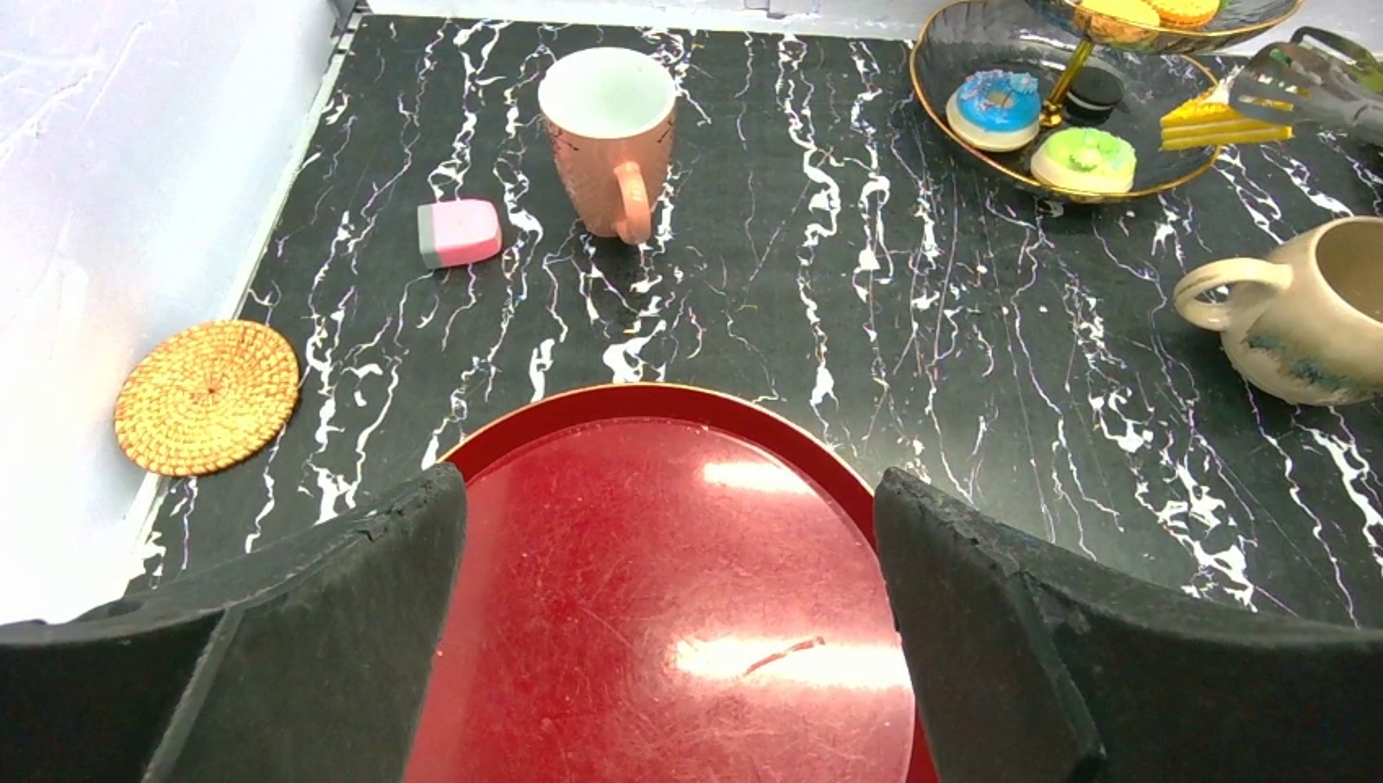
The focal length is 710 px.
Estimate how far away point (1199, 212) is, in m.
0.52
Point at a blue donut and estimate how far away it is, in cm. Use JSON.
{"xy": [1000, 105], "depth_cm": 52.8}
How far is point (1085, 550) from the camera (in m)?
0.40
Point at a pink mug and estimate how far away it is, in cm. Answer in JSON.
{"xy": [607, 90], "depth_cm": 42.7}
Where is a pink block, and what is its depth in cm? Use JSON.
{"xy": [459, 224], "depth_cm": 47.3}
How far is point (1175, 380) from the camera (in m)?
0.45
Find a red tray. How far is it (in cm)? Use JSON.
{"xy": [669, 648], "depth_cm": 36.3}
